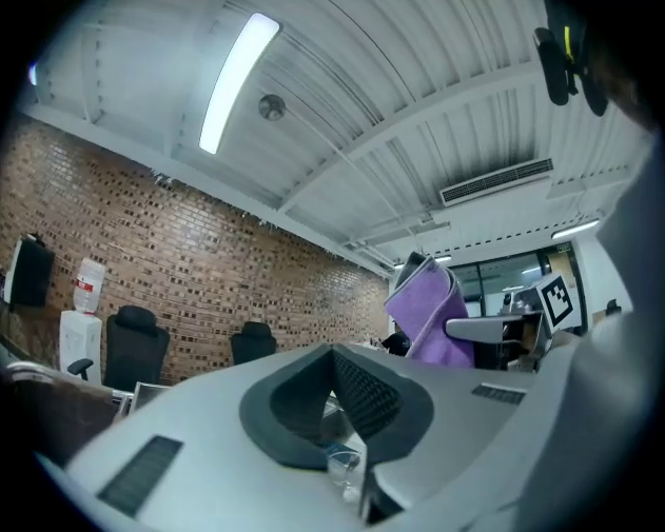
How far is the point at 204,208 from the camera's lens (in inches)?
72.19

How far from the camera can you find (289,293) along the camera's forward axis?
253.2 cm

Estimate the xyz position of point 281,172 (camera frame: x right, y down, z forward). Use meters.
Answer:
(-0.811, -1.484, 2.261)

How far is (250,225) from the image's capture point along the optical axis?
2.267 m

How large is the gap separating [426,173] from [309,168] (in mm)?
2013

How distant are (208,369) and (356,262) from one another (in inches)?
137.11

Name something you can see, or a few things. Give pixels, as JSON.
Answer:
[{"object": "ribbed ceiling", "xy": [417, 100]}, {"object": "light strip", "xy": [236, 82]}]

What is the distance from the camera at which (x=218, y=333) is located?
5.545 feet

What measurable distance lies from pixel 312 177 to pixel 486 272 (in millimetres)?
5708

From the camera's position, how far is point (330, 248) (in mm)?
3387

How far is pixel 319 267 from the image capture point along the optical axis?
10.143 ft

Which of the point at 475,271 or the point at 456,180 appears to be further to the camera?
the point at 475,271

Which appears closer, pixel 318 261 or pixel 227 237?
pixel 227 237

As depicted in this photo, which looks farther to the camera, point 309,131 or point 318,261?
point 318,261

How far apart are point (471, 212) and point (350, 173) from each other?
8.287 ft

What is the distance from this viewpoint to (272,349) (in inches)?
75.84

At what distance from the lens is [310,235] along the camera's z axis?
309.4 cm

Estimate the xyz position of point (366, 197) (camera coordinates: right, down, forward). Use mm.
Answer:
(601, -1236, 2696)
